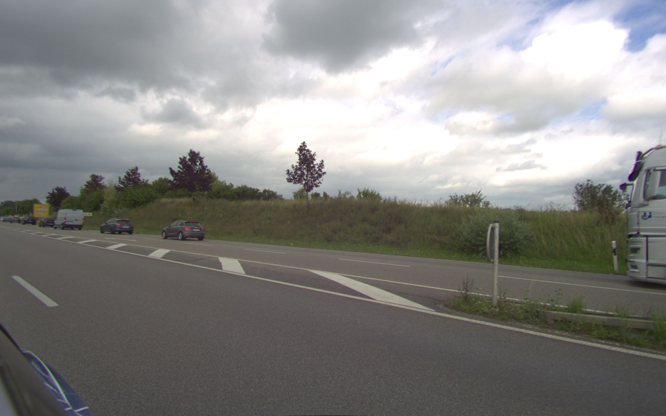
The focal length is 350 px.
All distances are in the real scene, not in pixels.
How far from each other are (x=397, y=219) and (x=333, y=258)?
964 cm

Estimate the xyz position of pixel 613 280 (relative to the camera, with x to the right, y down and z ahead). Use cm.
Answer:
(790, 198, 956)

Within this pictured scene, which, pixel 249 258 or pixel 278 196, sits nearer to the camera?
pixel 249 258

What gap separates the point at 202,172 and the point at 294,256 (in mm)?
32414

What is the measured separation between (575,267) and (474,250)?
421 cm

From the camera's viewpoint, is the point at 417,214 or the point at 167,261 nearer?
the point at 167,261

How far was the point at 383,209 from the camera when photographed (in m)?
25.1

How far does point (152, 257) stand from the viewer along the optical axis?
40.9ft

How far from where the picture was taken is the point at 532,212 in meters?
19.6

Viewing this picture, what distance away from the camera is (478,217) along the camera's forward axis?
55.4 feet

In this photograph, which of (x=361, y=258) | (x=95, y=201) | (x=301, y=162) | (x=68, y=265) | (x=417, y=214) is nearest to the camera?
(x=68, y=265)

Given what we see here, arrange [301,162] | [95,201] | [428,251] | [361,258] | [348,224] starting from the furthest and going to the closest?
[95,201] > [301,162] > [348,224] > [428,251] > [361,258]

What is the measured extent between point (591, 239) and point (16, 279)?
20498 mm

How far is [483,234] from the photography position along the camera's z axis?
53.6 feet

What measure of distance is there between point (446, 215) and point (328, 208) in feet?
33.0

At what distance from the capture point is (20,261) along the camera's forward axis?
1118 centimetres

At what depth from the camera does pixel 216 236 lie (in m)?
32.2

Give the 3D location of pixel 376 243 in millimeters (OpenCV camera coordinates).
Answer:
(2980, 2218, 21328)

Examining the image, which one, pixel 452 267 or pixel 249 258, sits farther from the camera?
pixel 249 258

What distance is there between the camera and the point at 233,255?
14.0m

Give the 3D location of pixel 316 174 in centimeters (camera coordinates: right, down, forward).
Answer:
(-95, -271, 2965)

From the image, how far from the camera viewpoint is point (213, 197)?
49.1 metres

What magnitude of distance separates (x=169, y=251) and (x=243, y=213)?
19501 mm
